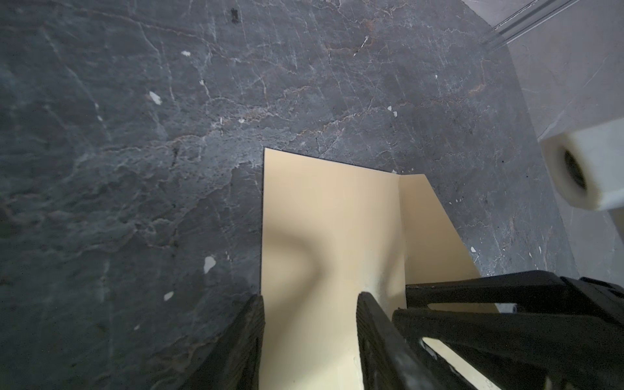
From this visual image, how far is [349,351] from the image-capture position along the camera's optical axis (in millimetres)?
116

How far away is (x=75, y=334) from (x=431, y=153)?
9.53 inches

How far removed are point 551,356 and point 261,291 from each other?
0.361 ft

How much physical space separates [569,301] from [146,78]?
22.1cm

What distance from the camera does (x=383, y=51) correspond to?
0.648 ft

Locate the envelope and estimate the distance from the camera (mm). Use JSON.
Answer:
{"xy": [324, 219], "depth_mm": 126}

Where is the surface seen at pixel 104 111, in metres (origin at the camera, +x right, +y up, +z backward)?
(-0.079, 0.026, -0.083)

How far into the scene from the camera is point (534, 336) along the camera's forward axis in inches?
3.15

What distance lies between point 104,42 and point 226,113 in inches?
1.98

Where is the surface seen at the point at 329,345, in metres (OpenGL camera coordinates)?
(0.009, -0.076, -0.111)

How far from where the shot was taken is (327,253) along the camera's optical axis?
12.2 cm

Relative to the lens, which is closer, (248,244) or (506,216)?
(248,244)

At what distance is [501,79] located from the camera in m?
0.39

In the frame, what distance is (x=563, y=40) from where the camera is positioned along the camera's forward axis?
17.34 inches

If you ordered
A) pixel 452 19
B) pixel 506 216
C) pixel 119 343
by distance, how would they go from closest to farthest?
pixel 119 343 → pixel 506 216 → pixel 452 19

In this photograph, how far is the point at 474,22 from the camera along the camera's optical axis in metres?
0.37

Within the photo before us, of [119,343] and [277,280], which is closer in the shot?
[119,343]

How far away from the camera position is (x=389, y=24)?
0.699ft
